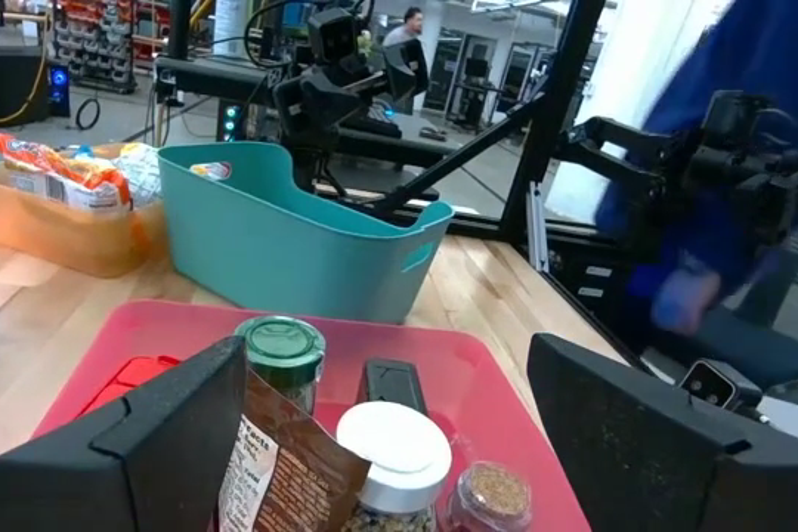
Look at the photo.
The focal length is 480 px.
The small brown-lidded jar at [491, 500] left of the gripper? No.
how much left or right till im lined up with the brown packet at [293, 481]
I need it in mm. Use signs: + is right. -28
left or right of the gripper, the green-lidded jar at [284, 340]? left
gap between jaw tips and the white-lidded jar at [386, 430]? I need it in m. 0.086
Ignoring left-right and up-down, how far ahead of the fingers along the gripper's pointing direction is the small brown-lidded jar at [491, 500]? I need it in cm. 7.9
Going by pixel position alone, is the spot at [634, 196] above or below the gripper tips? Above.
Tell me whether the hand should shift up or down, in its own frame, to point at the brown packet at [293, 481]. down
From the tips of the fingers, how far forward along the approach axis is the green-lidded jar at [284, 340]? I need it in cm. 10.5
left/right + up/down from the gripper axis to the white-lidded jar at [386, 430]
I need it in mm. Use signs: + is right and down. 5, 66
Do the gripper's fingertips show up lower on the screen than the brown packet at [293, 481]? No.
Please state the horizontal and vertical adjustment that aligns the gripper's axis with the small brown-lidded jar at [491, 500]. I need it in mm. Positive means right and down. 59, 125
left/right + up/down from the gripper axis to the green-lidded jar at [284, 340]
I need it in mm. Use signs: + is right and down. -39, 53
